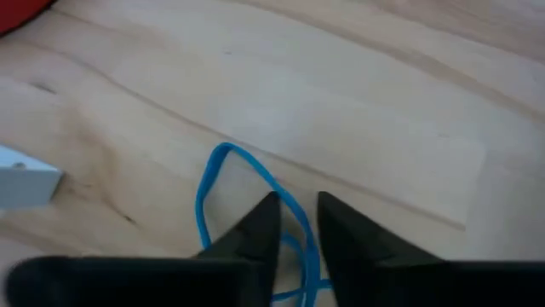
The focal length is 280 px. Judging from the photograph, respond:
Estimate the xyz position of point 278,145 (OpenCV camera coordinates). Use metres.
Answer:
(0.002, -0.004, 0.119)

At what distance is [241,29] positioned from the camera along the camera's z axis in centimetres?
12.5

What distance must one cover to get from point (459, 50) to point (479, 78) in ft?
0.05

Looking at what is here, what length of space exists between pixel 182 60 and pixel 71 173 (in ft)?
0.23

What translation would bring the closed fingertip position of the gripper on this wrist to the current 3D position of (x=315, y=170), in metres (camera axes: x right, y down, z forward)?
(0.008, -0.012, 0.008)

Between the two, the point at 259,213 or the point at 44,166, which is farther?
the point at 44,166

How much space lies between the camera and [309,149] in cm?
11.8

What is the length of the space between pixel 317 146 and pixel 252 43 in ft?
0.18

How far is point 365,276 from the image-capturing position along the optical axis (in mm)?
63

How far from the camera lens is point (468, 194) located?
0.374 ft

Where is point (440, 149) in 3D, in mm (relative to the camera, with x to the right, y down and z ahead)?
(71, -2, 116)

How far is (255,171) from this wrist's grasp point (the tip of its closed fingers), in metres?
0.02

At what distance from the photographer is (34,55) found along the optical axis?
0.13 metres

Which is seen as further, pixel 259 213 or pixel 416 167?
pixel 416 167

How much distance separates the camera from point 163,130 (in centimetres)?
12.1

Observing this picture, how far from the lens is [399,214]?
11.4 centimetres

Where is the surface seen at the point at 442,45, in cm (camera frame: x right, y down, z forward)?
(7.5, -4.8, 12.1)

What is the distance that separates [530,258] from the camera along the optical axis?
0.363ft

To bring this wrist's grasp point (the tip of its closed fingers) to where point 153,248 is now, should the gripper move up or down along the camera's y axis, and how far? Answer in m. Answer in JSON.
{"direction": "down", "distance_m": 0.021}

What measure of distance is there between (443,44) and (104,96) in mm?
152

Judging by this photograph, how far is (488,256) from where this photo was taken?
0.365 ft

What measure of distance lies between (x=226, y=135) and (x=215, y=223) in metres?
0.04

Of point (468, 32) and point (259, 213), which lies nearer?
point (259, 213)

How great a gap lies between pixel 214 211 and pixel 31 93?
100 mm

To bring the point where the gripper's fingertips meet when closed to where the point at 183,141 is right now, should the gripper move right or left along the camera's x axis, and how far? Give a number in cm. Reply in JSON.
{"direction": "left", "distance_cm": 4.9}
